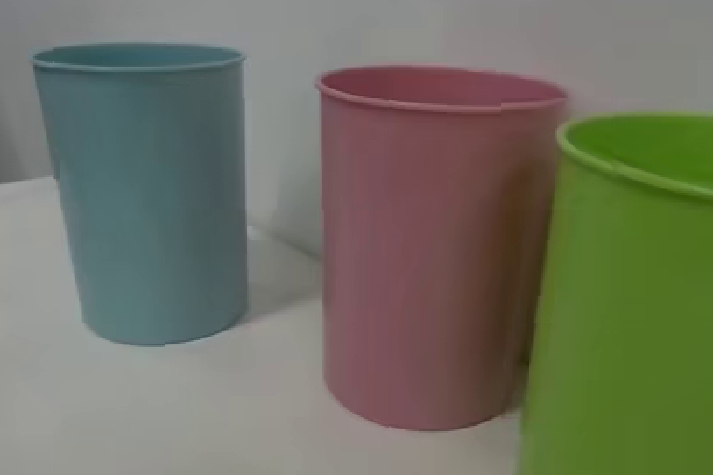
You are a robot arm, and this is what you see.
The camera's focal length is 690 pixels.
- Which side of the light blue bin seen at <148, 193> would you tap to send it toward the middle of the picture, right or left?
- Left
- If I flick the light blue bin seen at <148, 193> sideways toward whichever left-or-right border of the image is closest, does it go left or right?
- Left
